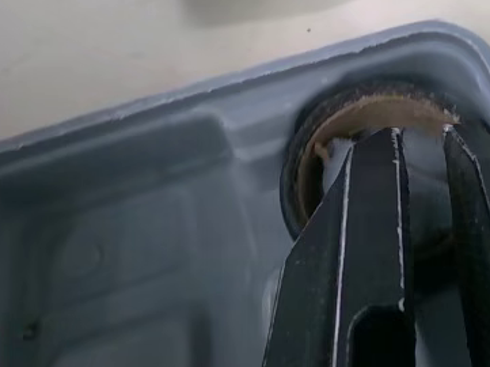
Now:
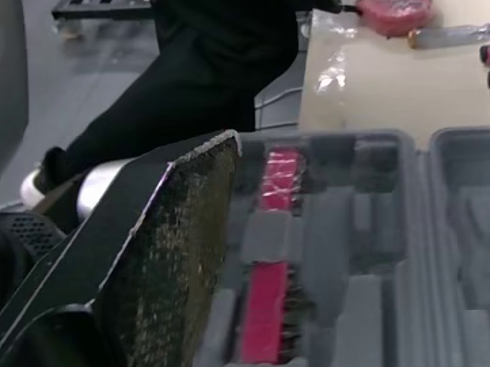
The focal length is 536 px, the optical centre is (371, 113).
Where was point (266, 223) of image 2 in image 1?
out of view
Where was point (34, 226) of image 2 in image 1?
out of view
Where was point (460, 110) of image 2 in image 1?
[100, 44]
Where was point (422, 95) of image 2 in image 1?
[15, 22]
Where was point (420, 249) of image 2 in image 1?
out of view
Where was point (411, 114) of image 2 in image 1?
out of view
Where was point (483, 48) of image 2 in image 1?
out of view
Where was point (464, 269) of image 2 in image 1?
out of view
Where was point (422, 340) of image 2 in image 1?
out of view
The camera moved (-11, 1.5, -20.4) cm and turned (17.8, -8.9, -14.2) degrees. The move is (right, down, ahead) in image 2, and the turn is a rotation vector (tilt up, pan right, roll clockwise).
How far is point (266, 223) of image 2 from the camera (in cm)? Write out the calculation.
In image 1: out of view, so can't triangulate
Estimated depth ~ 26.9 cm
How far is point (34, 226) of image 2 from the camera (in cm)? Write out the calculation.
In image 1: out of view, so can't triangulate
Estimated depth ~ 31.0 cm
